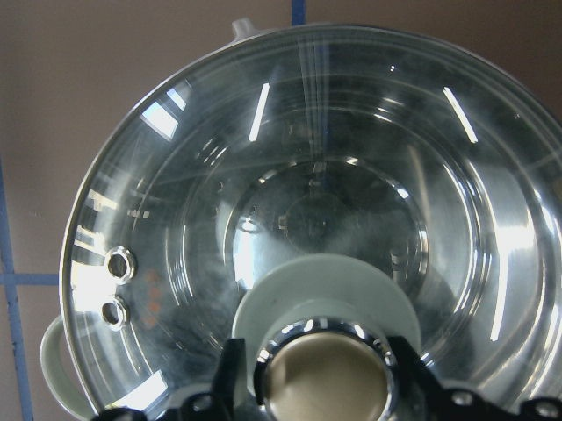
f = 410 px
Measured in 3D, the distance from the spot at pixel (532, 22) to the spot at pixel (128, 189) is 28.3 centimeters.
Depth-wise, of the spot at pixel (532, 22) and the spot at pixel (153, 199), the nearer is the spot at pixel (153, 199).
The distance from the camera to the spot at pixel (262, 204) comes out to 23.5 centimeters.
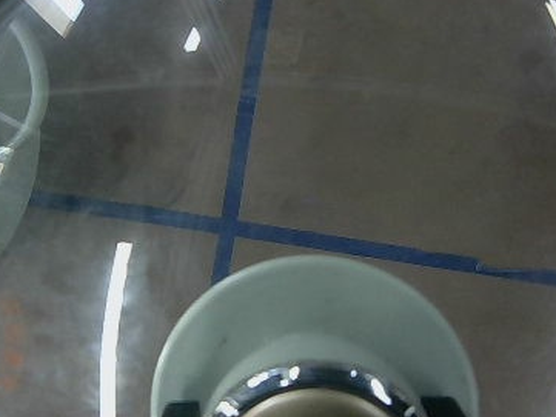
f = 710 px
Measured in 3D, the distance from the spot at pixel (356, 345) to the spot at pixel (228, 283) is 3.0 centimeters.
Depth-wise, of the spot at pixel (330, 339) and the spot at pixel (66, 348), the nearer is the spot at pixel (330, 339).
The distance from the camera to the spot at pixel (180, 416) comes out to 14.4 centimeters.
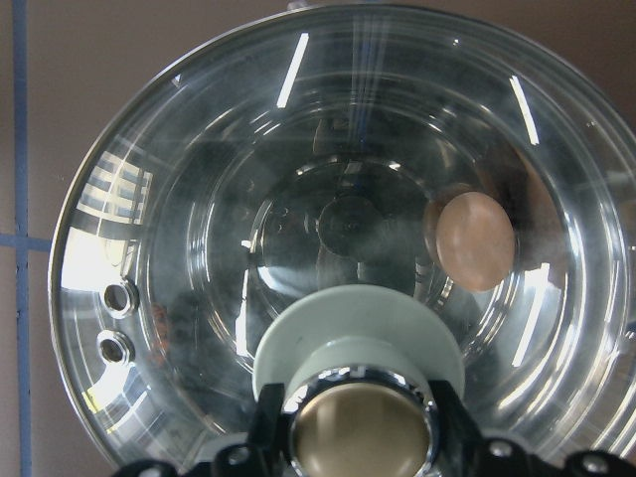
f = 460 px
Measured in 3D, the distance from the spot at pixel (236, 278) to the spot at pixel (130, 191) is 8.1 centimeters.
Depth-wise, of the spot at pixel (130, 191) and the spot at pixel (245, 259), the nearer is the spot at pixel (130, 191).
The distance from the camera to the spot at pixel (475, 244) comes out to 25.0 centimeters.
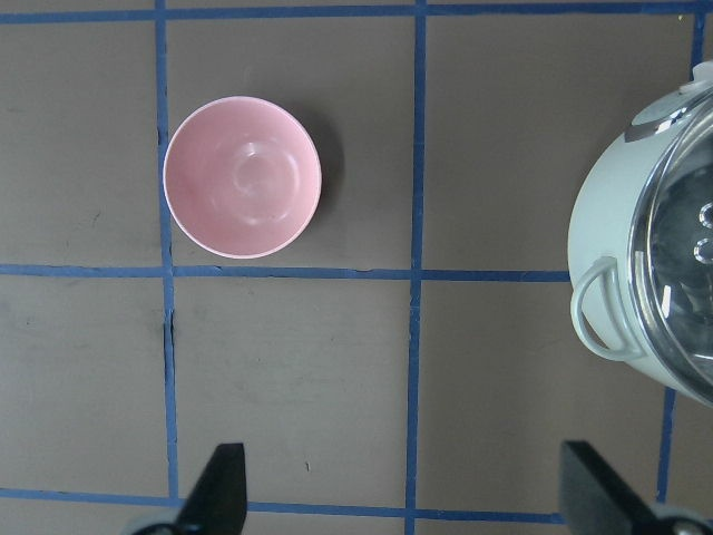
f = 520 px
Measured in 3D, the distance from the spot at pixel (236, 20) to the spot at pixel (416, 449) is 43.6 centimeters.
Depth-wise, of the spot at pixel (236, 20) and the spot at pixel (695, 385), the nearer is the spot at pixel (695, 385).
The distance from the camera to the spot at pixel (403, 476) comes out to 50.4 centimeters.
